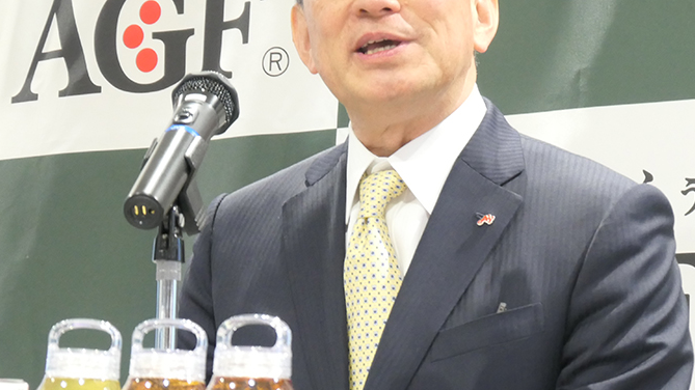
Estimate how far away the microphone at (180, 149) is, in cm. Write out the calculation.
Edges: (224, 76), (126, 219)
True size across the view ≈ 13.7 cm
Size in the image = √((224 − 126)² + (219 − 76)²) = 173 px
Focal length ≈ 2250 px
Depth = focal length × true size ÷ size in the image = 2250 × 13.7 ÷ 173 = 178.2 cm
